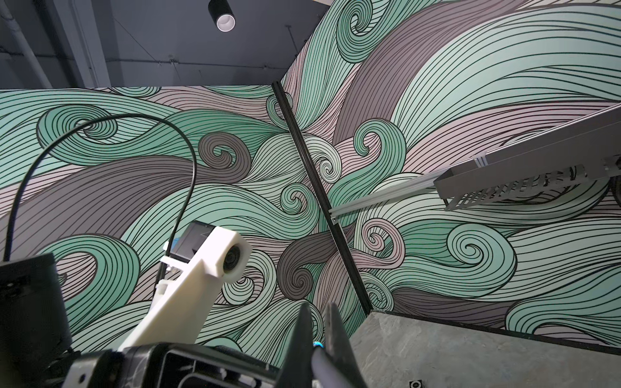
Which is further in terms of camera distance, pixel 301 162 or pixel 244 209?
pixel 301 162

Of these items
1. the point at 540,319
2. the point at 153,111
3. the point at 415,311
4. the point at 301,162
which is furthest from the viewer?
the point at 301,162

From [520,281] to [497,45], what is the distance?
0.48 metres

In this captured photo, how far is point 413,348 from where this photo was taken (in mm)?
594

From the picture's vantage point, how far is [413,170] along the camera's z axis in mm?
607

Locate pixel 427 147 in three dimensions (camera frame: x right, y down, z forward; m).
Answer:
(0.289, -0.107, 0.565)

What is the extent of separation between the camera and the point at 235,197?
702 mm

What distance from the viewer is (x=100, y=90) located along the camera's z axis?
0.57 metres

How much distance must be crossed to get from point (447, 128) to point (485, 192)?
208mm

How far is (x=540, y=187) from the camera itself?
324mm

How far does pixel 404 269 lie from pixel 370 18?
70.0 centimetres

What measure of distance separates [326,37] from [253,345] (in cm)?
89.8

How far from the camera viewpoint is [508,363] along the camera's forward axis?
459 mm

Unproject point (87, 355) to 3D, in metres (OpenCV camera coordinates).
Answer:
(-0.102, 0.068, 0.097)

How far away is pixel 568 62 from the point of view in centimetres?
37.0

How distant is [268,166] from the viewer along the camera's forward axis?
802 mm

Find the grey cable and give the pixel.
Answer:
(319, 364)

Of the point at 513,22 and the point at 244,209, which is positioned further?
the point at 244,209
